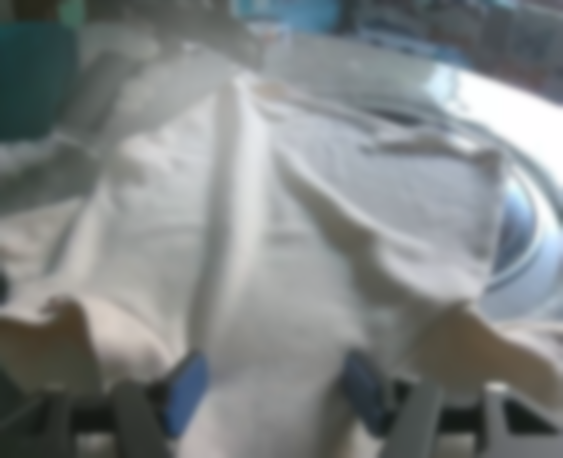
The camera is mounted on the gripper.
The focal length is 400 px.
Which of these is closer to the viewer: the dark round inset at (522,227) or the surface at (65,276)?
the surface at (65,276)

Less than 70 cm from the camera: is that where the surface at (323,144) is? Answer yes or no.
yes

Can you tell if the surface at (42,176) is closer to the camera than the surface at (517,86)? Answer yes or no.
yes

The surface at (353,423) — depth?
14 cm

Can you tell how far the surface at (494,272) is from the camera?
22 cm

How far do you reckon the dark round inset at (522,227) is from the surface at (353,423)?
20 cm

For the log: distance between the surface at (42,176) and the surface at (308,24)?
148 cm

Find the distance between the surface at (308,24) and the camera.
150 cm

